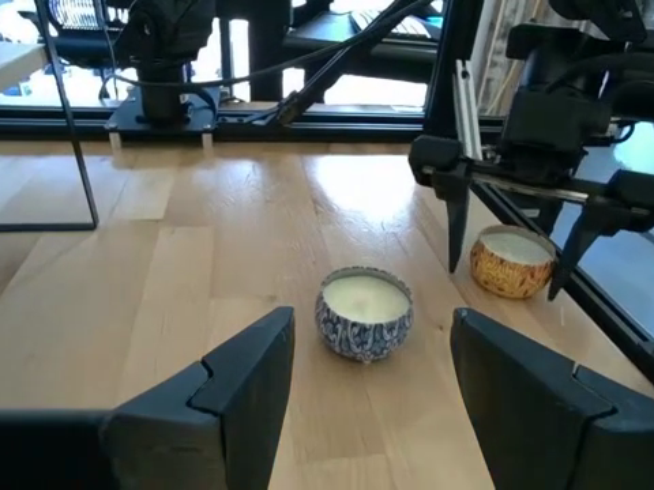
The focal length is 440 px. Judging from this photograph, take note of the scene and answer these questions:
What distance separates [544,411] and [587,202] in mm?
296

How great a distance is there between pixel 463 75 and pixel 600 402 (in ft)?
1.84

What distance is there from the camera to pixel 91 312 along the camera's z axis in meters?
0.30

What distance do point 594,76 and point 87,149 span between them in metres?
0.52

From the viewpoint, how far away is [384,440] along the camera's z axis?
0.763ft

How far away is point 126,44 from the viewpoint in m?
0.49

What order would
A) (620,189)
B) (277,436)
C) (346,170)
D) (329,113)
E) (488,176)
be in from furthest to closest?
(329,113) > (346,170) > (488,176) > (620,189) > (277,436)

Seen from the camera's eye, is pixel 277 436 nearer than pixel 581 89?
Yes

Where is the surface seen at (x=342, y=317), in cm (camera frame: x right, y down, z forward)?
(0.9, 4.3, 25.8)

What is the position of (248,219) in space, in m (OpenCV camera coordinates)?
(-0.073, -0.023, 0.410)

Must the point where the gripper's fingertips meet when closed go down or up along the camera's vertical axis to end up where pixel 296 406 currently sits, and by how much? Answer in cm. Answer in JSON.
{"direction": "down", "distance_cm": 7.0}

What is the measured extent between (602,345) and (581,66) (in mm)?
204

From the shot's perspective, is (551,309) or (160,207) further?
(160,207)

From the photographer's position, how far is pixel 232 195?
44.9 centimetres

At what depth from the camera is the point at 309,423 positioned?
0.24 meters

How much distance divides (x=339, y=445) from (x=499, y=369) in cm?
17.1

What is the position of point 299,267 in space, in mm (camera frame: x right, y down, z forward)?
(-22, 18, 355)

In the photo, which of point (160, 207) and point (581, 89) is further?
point (160, 207)

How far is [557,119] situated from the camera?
0.29 metres

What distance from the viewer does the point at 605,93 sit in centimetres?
32.6

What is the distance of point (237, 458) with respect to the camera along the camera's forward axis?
0.07 m

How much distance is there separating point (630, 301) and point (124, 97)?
6.192ft

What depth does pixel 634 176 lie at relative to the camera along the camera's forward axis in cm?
30.3

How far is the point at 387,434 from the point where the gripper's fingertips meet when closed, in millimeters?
152

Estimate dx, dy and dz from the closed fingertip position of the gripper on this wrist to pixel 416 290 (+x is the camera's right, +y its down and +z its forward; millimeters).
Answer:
(58, 15, 233)

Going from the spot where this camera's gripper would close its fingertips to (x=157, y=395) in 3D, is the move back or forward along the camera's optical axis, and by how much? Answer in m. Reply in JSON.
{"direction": "back", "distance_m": 0.046}

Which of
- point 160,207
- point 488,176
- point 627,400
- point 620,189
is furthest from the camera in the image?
point 160,207
